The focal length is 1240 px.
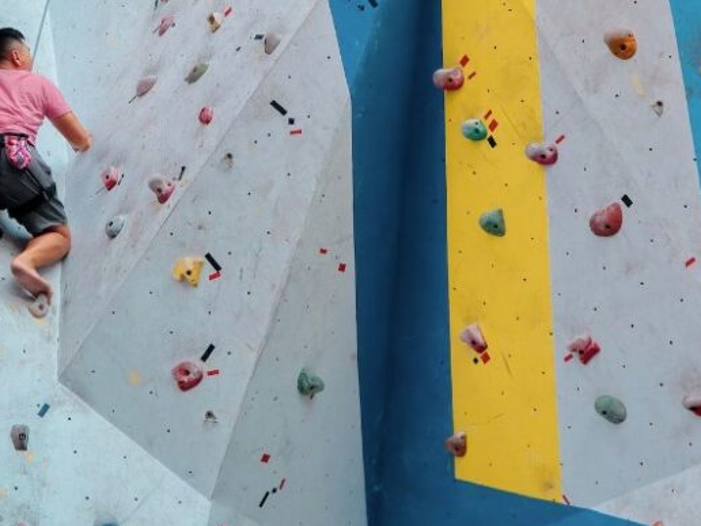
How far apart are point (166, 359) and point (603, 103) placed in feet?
4.77

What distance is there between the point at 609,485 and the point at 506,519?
0.35 meters

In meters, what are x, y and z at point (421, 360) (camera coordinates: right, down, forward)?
(0.22, 0.30, 3.82)

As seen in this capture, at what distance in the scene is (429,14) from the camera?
381 centimetres

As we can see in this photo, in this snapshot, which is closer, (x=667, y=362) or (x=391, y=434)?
(x=667, y=362)

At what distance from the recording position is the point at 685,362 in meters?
3.25

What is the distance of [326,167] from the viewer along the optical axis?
367 cm

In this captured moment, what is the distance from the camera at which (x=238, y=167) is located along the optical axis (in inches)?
146

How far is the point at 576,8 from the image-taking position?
3.55m

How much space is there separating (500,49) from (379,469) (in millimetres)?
1353

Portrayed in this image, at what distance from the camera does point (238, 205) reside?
3700 mm

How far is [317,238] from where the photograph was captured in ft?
12.1

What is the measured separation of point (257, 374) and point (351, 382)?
0.34 metres

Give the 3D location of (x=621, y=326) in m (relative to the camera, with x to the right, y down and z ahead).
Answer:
(0.75, 0.18, 3.37)

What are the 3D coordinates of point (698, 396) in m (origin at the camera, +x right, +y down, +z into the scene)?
(0.92, 0.35, 3.21)

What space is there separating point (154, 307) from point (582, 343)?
4.07 ft

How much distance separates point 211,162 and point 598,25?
1.21m

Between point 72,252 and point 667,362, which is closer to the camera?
point 667,362

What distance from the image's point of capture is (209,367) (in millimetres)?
3611

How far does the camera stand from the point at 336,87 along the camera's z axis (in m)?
3.70
